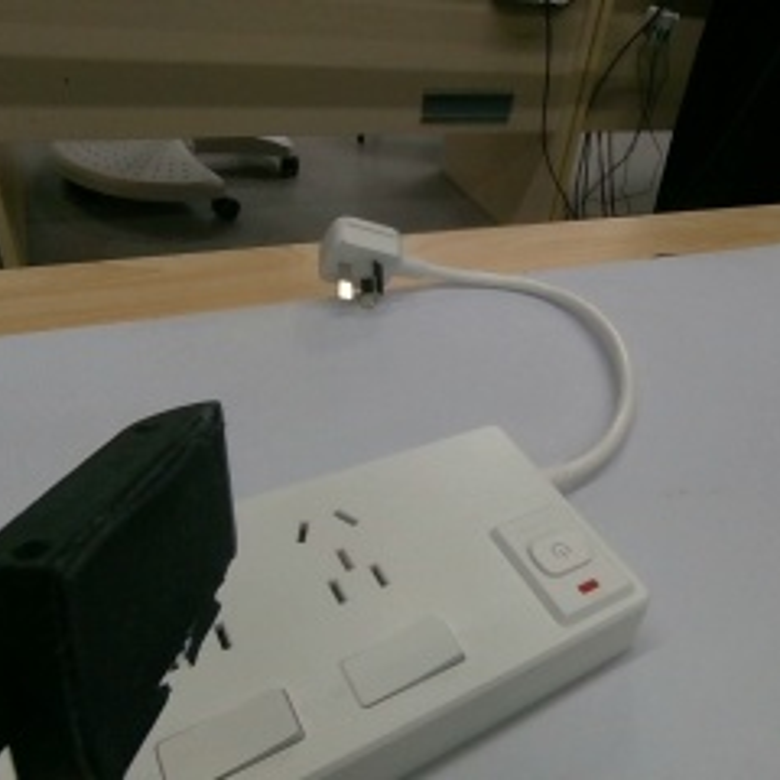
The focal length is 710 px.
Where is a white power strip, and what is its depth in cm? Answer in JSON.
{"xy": [430, 596], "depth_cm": 19.6}
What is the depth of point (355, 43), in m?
1.31
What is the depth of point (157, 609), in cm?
7.4
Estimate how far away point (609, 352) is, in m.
0.35
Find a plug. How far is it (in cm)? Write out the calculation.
Position in the image: (359, 248)
Edge pixels: (345, 300), (371, 223)
Apparent span = √((371 − 345)² + (300 − 223)²) = 81 px
Actual span ≈ 4.0 cm
Distance from the camera = focal length × actual span / apparent span = 710 × 4.0 / 81 = 35.1 cm
